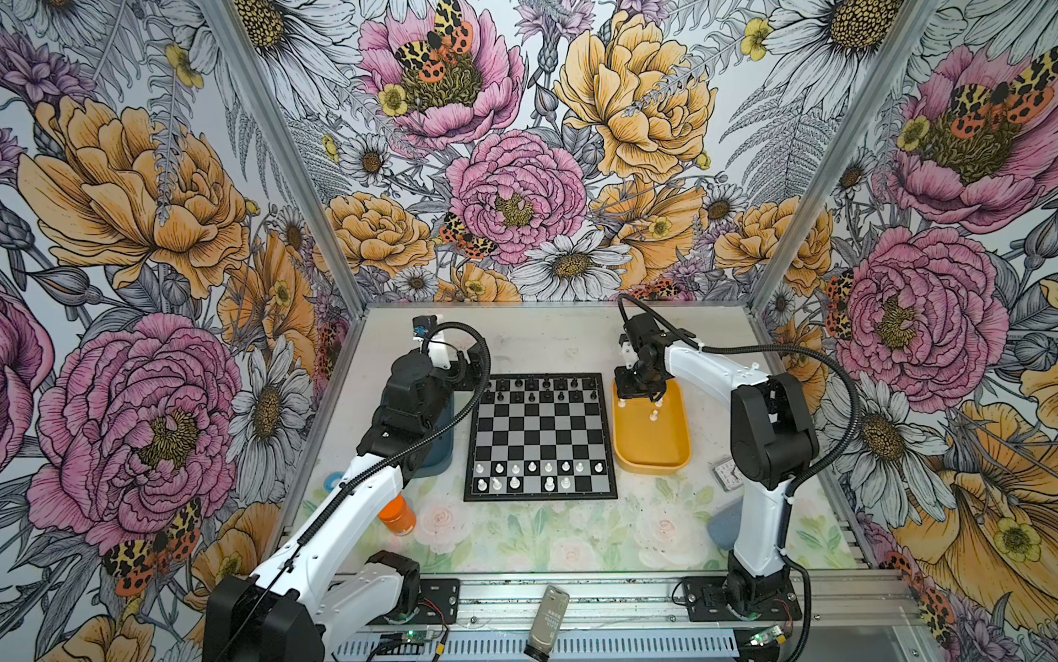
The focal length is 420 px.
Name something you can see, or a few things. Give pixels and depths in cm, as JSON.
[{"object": "grey blue sponge", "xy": [724, 526], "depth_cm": 83.4}, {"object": "black and white chessboard", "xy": [551, 440], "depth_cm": 93.9}]
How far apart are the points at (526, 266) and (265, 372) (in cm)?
67.1
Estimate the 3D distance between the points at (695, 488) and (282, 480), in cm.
89.3
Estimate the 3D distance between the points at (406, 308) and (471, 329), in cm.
72.5
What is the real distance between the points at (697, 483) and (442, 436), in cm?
60.9
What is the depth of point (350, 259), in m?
1.149
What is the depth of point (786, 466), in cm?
55.3
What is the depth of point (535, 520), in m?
0.852
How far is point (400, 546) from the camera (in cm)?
81.7
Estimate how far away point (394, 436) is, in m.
0.581
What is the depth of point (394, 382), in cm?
56.5
